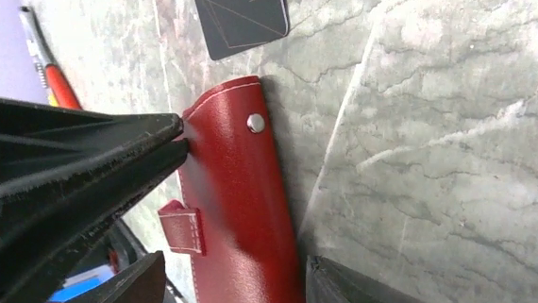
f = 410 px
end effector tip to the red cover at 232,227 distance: 1.4 cm.
